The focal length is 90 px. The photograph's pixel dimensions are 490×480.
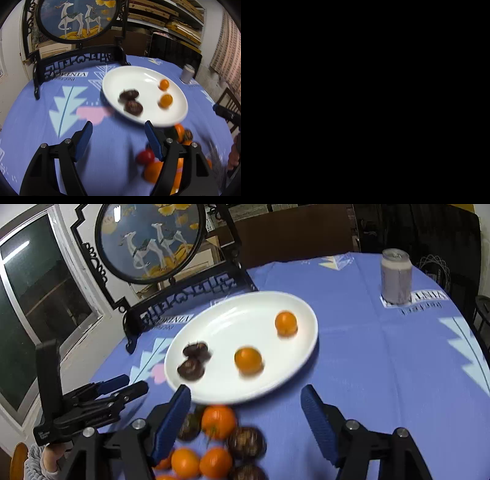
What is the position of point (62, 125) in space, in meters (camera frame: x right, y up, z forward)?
(-0.122, -0.058, 0.165)

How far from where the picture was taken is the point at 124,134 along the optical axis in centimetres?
17.5

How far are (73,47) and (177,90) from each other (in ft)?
3.523

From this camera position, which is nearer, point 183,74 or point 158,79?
point 158,79

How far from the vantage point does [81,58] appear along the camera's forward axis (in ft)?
1.020

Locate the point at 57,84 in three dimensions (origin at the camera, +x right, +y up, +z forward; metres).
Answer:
(-0.206, 0.045, 0.257)

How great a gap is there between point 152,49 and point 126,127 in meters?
1.041

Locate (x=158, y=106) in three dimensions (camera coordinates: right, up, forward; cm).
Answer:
(10.6, -2.1, 23.7)

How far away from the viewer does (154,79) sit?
0.330 metres

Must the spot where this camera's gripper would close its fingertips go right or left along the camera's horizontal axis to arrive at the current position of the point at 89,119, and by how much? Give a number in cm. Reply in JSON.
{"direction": "left", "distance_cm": 6.3}

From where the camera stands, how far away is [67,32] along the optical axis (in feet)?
0.691

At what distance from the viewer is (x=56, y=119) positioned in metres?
0.171

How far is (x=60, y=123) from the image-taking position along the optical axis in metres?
0.167

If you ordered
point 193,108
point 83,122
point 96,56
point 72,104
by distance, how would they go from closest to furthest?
point 83,122
point 72,104
point 193,108
point 96,56

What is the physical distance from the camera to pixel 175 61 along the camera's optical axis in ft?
3.277

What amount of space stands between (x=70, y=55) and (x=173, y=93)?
0.382m

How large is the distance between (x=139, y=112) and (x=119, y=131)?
57 millimetres

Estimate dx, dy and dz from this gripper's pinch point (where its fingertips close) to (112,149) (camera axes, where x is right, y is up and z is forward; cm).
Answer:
(-1.2, -5.7, 1.9)

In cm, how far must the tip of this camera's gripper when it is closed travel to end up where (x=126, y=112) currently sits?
6.0

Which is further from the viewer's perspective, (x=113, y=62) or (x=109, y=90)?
(x=113, y=62)

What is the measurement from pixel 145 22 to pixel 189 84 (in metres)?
0.915

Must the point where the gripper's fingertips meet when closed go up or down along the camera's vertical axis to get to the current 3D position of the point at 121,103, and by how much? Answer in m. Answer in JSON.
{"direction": "up", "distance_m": 0.023}

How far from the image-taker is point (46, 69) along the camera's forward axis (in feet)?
0.790

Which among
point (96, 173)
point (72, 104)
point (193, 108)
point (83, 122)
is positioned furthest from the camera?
point (193, 108)

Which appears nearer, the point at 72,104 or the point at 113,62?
the point at 72,104

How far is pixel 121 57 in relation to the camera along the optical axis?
1.265ft

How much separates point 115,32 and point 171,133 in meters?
1.090
